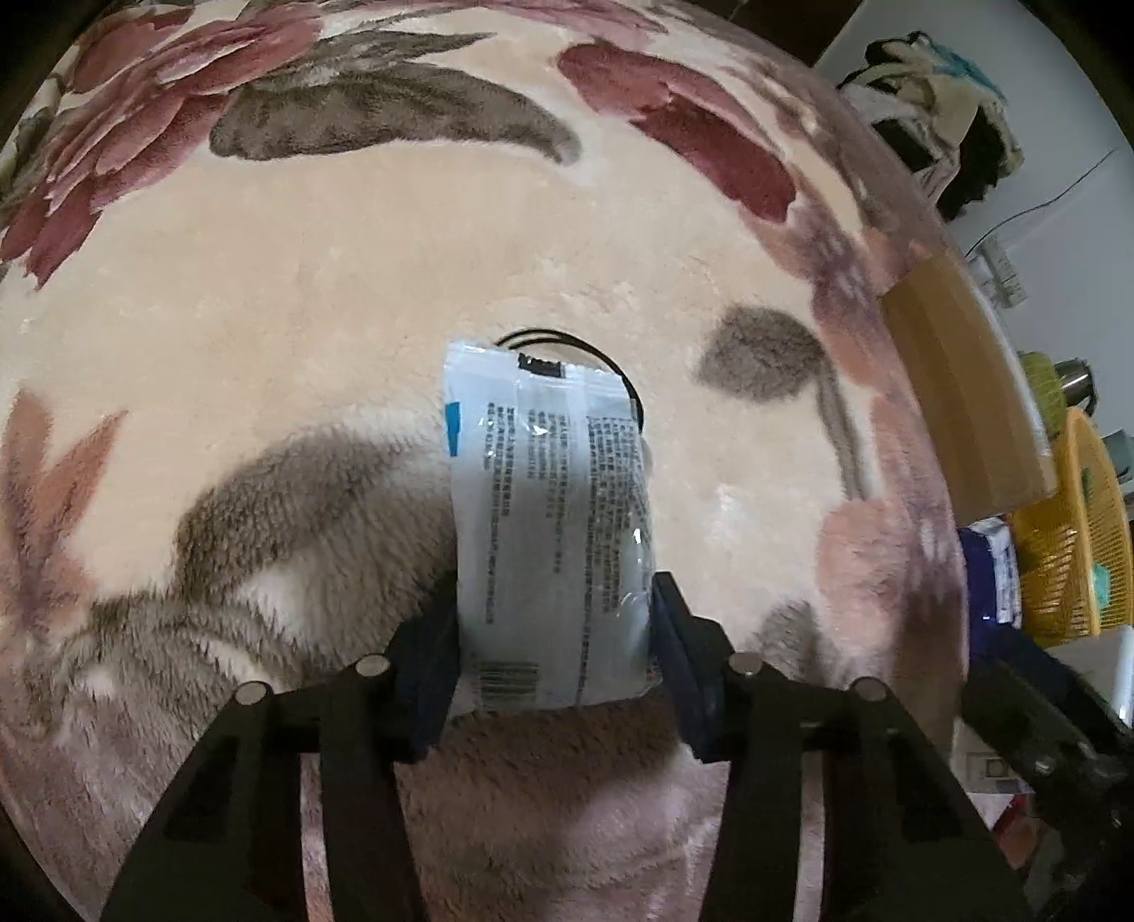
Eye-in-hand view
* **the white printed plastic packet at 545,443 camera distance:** 4.1 inches
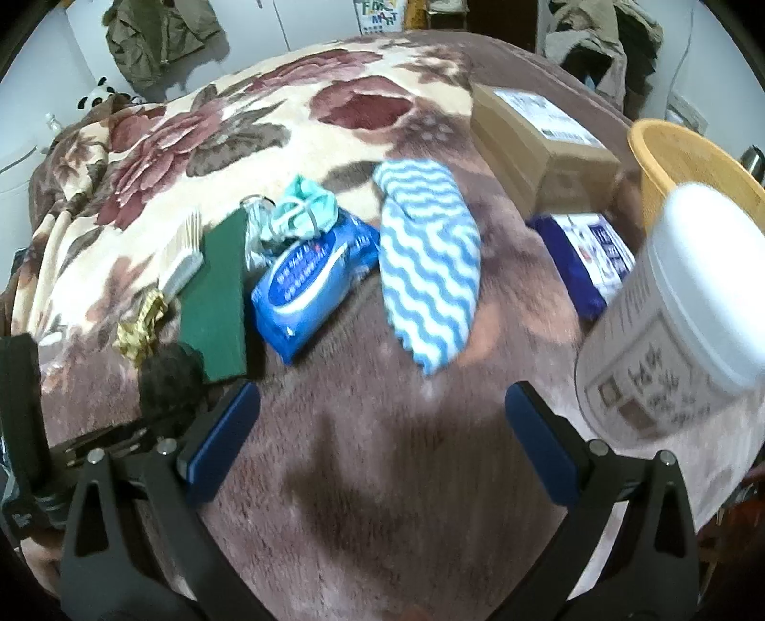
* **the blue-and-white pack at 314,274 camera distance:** 7.8 inches
